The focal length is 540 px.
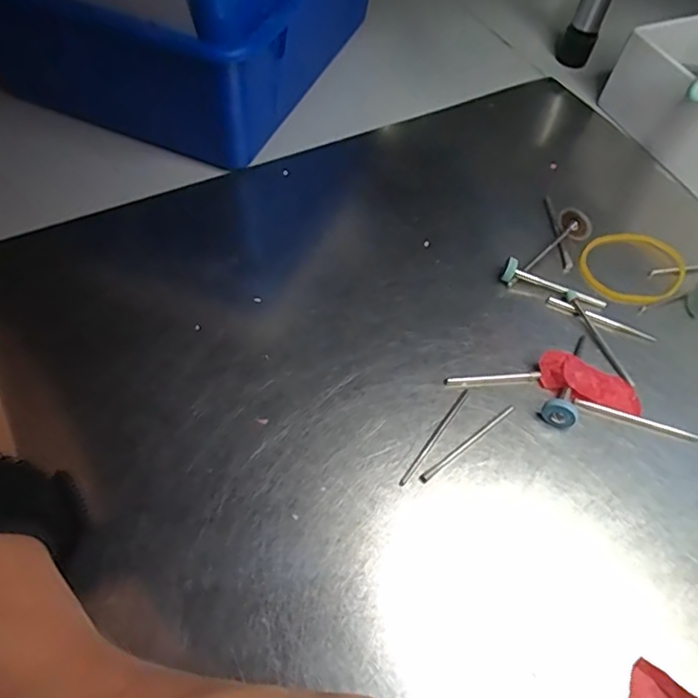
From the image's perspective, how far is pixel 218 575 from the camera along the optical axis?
16.1 cm

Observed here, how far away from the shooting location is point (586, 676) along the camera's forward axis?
0.15m

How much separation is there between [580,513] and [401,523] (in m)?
0.06

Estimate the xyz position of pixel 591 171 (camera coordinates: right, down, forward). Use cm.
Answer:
(14.3, -10.5, 31.9)

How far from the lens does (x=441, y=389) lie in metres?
0.20

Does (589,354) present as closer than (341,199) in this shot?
Yes

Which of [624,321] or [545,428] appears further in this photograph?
[624,321]

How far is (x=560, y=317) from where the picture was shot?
22.0cm

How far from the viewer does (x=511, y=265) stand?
221mm

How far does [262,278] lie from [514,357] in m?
0.15

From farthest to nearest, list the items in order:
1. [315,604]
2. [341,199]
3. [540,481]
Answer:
[341,199], [540,481], [315,604]

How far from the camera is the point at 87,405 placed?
26.8cm

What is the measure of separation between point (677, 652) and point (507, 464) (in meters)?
0.07

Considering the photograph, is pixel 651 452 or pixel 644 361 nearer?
pixel 651 452

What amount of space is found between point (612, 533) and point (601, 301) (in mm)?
96

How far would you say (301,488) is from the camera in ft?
0.57

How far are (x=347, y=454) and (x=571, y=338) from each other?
10.2 cm

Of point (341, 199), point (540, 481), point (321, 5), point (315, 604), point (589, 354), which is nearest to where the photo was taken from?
point (315, 604)

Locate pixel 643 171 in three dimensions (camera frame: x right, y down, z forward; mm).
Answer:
(158, -95, 290)

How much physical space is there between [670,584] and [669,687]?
3.0 centimetres

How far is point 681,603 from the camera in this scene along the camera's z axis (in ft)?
0.53

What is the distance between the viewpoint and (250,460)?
0.18m

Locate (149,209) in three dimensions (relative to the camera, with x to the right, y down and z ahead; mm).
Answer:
(-92, -65, 249)
